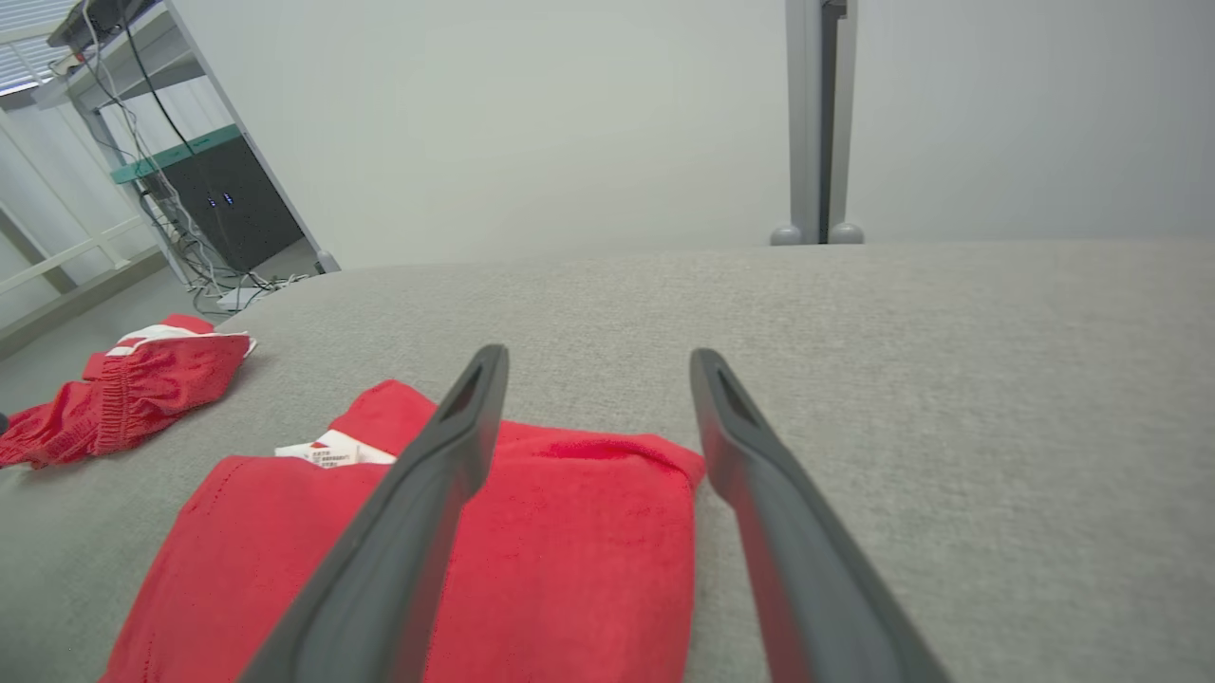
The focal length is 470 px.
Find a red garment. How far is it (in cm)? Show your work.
Location: (166, 371)
Edge pixels: (99, 354), (146, 436)
Size in the image = √((146 - 99)² + (436 - 354)²) = 95 px
True size ≈ 6.5 cm
Depth = focal length × true size / size in the image = 470 × 6.5 / 95 = 32.2 cm
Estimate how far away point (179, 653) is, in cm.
14.6
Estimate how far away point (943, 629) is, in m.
0.128
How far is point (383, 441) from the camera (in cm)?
21.9
